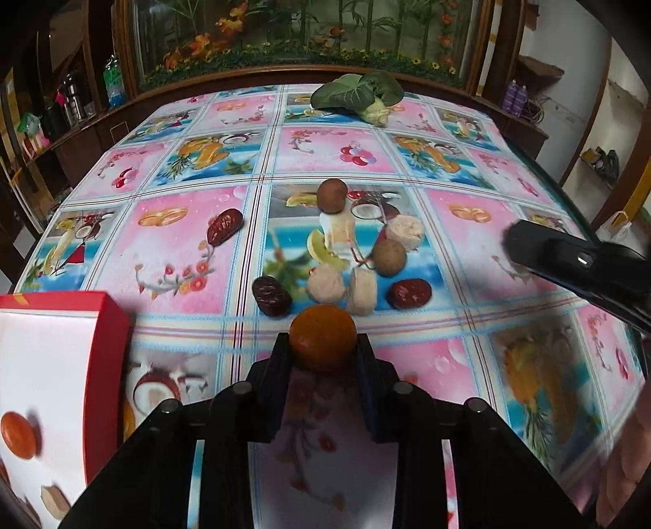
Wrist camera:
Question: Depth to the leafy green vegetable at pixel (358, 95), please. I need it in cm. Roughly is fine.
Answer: Looks like 30 centimeters.

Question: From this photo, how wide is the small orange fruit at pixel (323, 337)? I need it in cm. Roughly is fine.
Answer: It's about 3 centimeters across.

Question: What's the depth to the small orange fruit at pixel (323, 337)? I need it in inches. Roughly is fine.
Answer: Approximately 4 inches.

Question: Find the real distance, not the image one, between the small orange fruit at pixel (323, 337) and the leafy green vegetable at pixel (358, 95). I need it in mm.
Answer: roughly 352 millimeters

